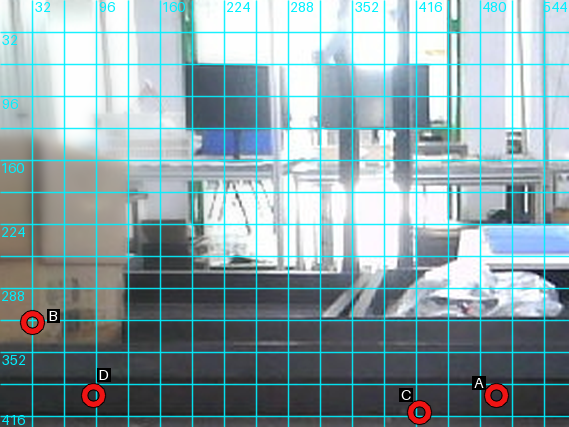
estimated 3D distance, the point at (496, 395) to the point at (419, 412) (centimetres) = 8.1
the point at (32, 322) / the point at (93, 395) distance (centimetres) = 10.3
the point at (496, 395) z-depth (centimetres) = 99.1
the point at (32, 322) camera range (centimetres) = 109.3
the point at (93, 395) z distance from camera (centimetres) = 107.1
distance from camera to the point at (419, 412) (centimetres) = 100.8
